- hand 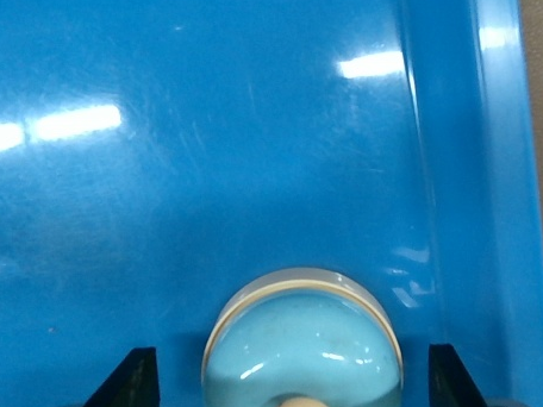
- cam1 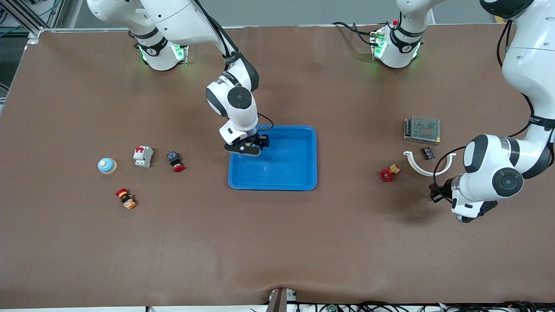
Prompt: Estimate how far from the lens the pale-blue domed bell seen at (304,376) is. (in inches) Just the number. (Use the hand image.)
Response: 4.8

